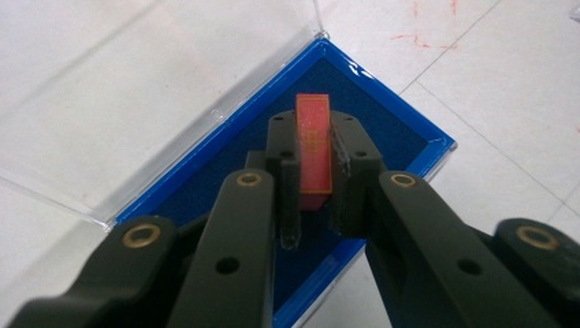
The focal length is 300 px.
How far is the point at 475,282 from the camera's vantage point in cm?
5.0

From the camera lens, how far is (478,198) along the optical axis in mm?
142

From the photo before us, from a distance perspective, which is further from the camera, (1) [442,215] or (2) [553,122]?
(2) [553,122]

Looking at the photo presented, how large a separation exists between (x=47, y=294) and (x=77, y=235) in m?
0.03

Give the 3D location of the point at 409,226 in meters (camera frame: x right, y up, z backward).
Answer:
(0.025, -0.013, -0.063)

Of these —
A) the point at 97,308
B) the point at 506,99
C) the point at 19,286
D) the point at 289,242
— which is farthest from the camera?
the point at 506,99

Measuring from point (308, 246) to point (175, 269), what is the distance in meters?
0.07

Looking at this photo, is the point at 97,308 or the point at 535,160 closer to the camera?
the point at 97,308

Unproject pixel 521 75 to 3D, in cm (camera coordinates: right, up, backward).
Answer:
(12.6, 4.8, -16.0)

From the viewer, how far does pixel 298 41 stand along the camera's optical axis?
6.65 inches

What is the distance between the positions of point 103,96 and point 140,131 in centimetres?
3.1

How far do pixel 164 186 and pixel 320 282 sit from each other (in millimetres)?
77

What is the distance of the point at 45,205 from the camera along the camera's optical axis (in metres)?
0.14

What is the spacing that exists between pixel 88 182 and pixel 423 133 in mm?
164

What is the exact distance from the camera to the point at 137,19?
0.17 metres

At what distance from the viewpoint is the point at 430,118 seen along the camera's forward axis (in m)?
0.15

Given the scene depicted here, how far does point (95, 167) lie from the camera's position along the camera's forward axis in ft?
0.49

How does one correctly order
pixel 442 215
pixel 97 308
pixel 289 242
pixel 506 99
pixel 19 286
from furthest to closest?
pixel 506 99
pixel 19 286
pixel 289 242
pixel 442 215
pixel 97 308

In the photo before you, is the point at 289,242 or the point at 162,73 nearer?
the point at 289,242

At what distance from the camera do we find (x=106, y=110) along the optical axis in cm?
15.8

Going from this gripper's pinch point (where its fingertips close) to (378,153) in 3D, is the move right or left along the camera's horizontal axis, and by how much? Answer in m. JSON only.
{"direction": "right", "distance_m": 0.021}

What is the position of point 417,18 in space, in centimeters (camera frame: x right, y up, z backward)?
(7.5, 8.5, -17.2)

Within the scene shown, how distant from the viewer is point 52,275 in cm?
13.5

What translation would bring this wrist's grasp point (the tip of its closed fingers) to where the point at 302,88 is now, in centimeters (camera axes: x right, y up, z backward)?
(0.2, 3.2, -3.6)

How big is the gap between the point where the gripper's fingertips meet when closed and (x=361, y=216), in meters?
0.03

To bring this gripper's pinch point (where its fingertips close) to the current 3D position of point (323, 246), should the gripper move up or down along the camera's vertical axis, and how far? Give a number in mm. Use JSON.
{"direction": "down", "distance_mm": 39}
